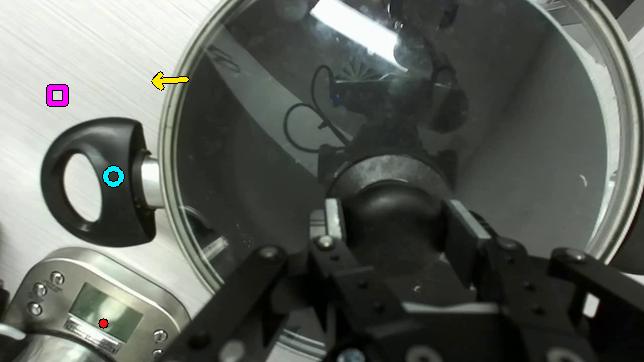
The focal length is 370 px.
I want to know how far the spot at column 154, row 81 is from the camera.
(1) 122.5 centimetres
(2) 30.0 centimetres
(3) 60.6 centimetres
2
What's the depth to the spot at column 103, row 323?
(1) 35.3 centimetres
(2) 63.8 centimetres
1
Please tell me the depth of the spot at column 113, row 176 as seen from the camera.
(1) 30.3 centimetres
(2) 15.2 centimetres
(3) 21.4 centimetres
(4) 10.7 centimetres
3
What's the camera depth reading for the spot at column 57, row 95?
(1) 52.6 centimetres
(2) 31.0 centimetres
2
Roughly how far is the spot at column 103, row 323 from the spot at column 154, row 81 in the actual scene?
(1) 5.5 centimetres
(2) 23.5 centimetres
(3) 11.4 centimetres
2
